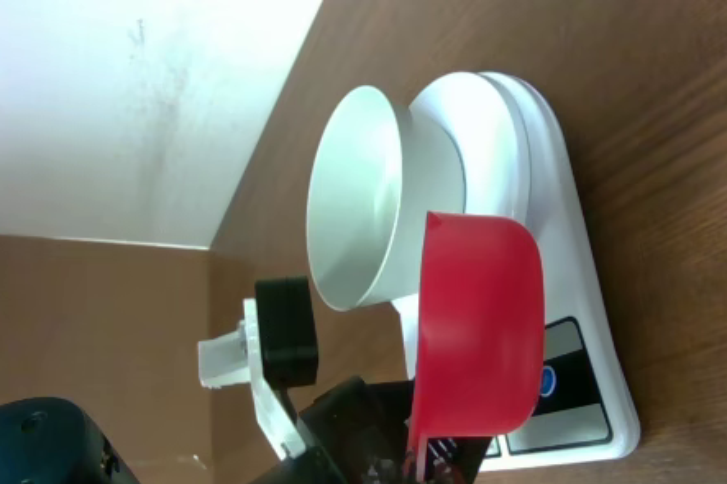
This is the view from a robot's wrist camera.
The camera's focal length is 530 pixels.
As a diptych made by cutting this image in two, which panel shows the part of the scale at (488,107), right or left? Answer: Right.
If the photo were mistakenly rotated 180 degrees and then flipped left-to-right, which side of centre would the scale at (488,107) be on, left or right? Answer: Right.
